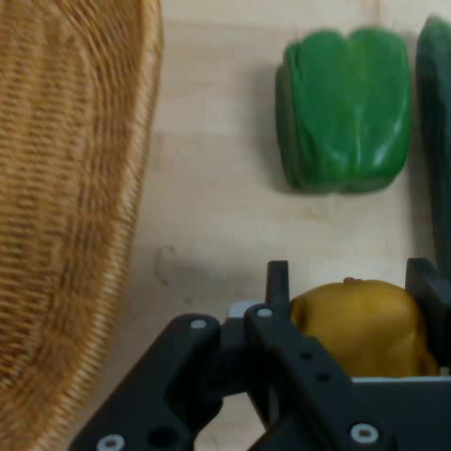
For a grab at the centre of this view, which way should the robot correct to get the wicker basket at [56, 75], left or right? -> left
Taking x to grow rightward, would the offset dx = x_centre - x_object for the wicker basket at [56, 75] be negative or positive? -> positive
